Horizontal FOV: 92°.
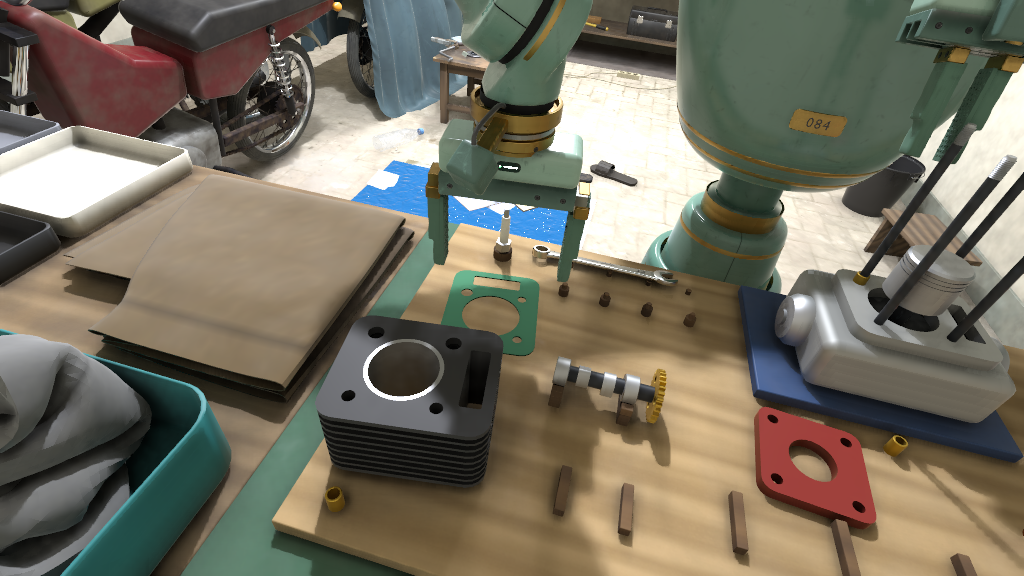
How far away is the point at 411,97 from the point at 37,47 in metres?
1.924

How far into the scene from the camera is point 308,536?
340 millimetres

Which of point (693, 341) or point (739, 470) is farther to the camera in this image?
point (693, 341)

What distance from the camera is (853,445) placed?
420mm

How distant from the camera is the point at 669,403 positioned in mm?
449

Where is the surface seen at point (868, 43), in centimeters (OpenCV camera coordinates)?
(38.9, -26.7, 53.9)

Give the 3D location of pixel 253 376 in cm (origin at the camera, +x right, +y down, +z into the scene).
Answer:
(-21.8, 7.4, 41.6)

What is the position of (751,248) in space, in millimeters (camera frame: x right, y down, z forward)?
(381, -63, 786)

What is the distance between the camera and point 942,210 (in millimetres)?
2309

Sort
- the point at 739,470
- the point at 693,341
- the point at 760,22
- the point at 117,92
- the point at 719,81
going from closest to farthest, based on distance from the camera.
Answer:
1. the point at 739,470
2. the point at 693,341
3. the point at 760,22
4. the point at 719,81
5. the point at 117,92

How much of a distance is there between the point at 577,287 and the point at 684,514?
0.262 metres

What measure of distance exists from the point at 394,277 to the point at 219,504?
0.279m

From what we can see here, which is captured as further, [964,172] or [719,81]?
[964,172]

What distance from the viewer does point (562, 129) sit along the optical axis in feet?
9.674

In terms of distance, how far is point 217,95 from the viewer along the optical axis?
1.715 m

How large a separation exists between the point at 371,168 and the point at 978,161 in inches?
107.70

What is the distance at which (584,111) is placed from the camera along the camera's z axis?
10.514ft

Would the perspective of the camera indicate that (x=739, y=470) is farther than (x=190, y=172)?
No

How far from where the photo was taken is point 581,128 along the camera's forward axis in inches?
117.64

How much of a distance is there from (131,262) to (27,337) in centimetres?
21.6

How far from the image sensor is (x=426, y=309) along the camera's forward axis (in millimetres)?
512

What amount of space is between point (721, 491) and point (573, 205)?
254 millimetres

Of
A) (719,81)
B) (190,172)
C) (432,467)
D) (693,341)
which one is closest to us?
(432,467)
